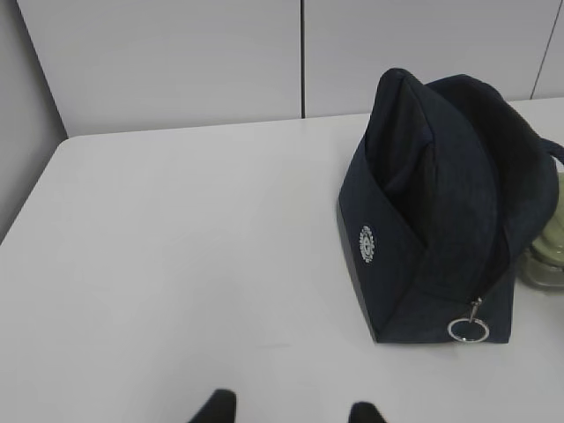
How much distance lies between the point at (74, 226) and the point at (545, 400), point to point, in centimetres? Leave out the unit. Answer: 53.1
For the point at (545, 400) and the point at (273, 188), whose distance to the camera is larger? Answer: point at (273, 188)
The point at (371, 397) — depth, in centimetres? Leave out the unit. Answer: 36.1
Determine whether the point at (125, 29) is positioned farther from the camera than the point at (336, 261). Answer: yep
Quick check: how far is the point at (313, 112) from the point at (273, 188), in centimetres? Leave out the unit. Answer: 24.4
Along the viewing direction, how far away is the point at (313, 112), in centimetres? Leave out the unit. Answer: 77.4
